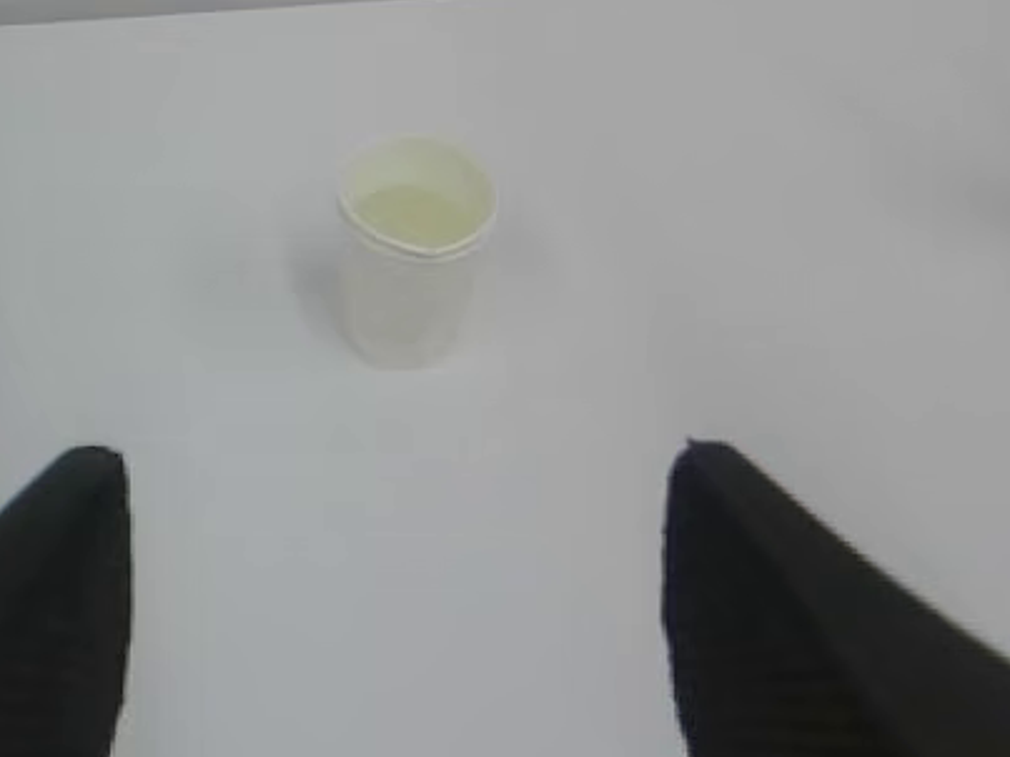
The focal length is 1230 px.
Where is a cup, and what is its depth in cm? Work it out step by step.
Pixel: (417, 204)
Edge pixels: (417, 136), (417, 367)
Span in pixels = 367 - 136 = 231 px
True span ≈ 10.2 cm
Depth = focal length · true span / span in pixels = 1230 · 10.2 / 231 = 54.3 cm
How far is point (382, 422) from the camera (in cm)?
51.9
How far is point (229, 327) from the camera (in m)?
0.56
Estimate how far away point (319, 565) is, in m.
0.47
